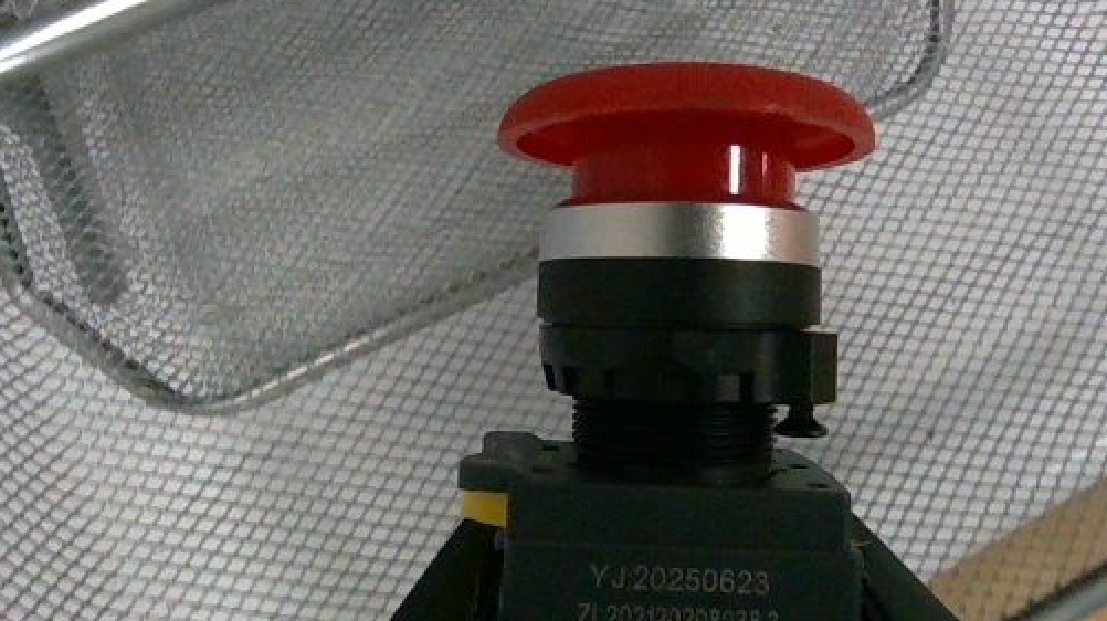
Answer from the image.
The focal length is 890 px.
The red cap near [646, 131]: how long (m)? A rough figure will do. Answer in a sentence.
The longest side of the red cap near [646, 131] is approximately 0.04 m.
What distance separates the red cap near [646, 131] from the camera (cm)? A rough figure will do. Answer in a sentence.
The z-distance from the camera to the red cap near [646, 131] is 8 cm.
